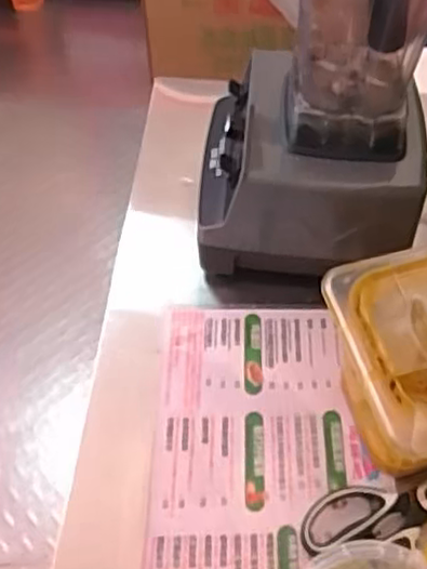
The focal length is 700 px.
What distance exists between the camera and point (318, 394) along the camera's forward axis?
67.2 cm

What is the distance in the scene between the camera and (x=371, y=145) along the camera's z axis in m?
0.604

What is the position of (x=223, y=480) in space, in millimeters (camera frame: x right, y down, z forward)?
(11, 162, 629)

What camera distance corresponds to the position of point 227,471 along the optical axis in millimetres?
634

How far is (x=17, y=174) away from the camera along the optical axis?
1883 mm

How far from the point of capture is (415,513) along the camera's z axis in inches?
23.69

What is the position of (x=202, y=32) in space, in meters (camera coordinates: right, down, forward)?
(-0.031, -0.702, 1.891)

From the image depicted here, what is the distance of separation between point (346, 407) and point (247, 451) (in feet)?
0.325

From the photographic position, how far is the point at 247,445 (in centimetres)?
64.5

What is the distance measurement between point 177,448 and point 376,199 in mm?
279

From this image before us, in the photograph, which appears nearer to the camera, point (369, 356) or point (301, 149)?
point (369, 356)

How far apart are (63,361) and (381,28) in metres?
1.184

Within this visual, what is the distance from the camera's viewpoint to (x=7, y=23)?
2237 millimetres

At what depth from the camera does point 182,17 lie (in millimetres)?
1865

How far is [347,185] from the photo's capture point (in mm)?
617

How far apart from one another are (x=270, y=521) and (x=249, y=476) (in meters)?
0.040

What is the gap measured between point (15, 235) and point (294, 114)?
1305 millimetres

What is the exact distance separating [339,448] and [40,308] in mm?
1133

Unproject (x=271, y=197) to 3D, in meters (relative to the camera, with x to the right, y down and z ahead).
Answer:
(0.067, -0.100, 0.792)
